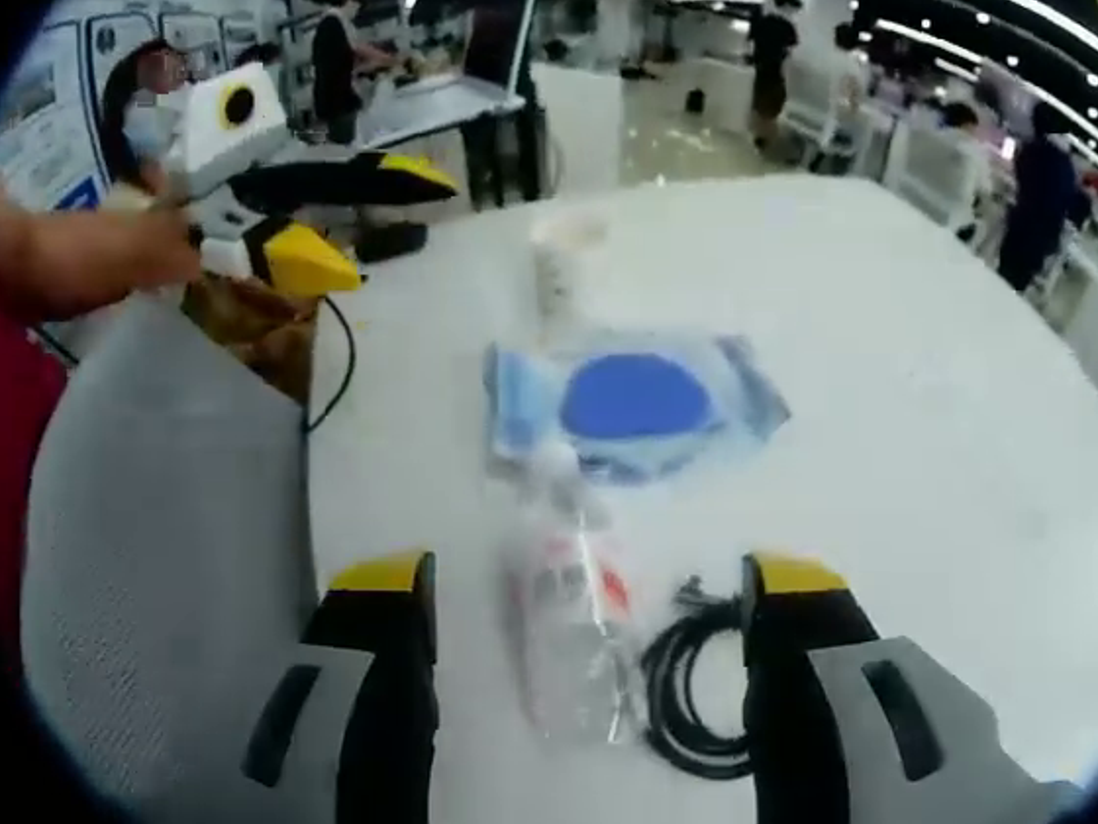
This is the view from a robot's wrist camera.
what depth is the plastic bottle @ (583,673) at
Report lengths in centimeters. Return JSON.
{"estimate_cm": 15.3}
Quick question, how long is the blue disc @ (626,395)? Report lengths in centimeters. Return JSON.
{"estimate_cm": 11.1}
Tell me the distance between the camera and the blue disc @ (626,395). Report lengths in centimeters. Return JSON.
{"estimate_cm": 31.6}
